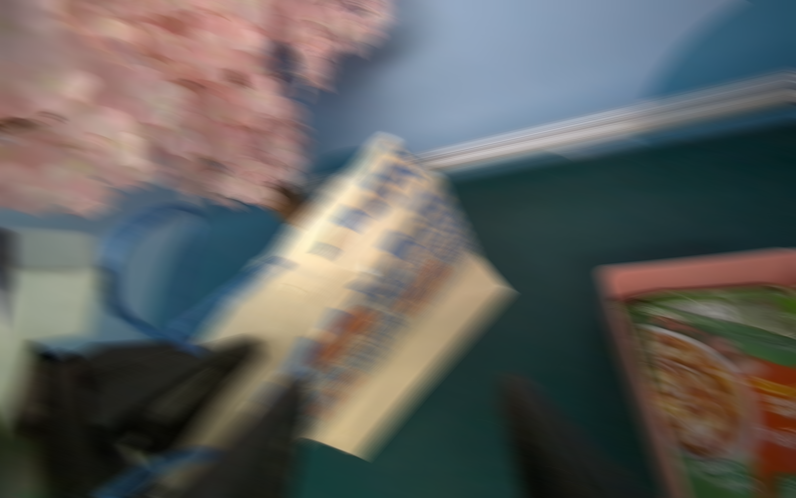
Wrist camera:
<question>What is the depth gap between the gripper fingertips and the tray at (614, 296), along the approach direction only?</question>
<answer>Roughly 8.1 in.</answer>
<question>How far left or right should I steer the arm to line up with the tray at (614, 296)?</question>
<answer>9.8 in to the right.</answer>
